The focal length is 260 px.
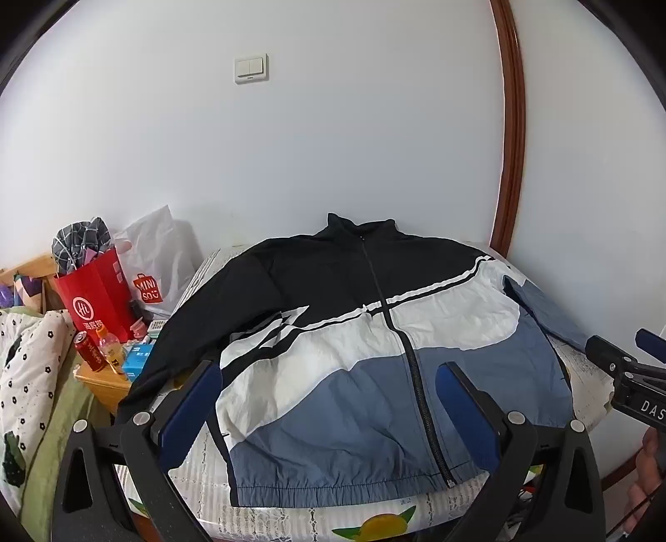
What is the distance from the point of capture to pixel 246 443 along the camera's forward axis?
8.81 inches

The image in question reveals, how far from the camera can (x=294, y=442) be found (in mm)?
246

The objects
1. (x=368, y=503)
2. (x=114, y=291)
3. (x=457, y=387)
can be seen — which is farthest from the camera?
(x=114, y=291)

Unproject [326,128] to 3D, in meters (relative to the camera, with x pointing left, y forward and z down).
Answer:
(0.006, 0.578, -0.420)

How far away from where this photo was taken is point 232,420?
0.241 metres

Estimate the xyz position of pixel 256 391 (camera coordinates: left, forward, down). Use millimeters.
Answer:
(87, 282, 123)

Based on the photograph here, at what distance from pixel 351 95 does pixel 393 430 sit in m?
0.723

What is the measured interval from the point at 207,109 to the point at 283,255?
1.522ft

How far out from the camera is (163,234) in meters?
0.585

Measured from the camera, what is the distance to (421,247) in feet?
2.182

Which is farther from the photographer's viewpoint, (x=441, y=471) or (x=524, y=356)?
(x=524, y=356)

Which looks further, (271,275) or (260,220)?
(260,220)

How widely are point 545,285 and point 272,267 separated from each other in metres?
0.807

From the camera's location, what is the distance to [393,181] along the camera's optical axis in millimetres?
671

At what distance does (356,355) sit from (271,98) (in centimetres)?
63.5

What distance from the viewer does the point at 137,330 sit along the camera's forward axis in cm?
59.3

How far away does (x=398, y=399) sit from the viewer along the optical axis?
0.277m

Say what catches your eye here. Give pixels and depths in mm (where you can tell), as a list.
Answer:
- red paper bag (98, 292)
- table (316, 519)
- black sleeve (175, 334): 387 mm
- small bottle (111, 348)
- jacket (375, 355): 327 mm
- soda can (90, 352)
